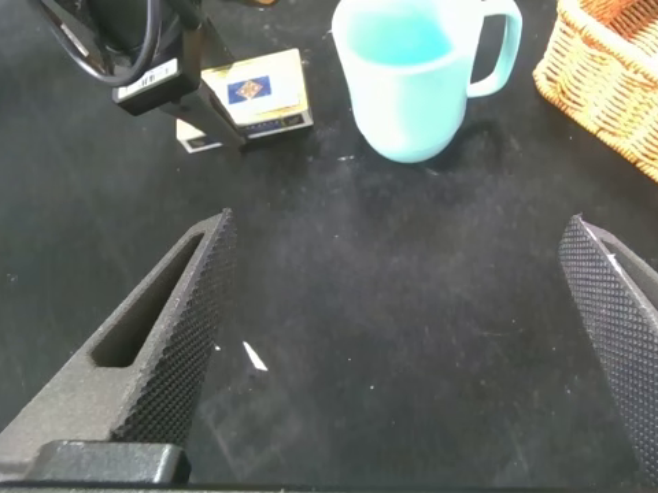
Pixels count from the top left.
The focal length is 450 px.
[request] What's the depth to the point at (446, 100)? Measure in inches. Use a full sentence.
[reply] The range from the camera to the point at (446, 100) is 10.0 in.
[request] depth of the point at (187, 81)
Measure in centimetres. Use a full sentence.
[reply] The estimated depth of the point at (187, 81) from the camera is 26.9 cm.
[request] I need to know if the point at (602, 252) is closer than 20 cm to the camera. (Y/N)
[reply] Y
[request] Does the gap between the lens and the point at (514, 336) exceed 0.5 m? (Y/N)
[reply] N
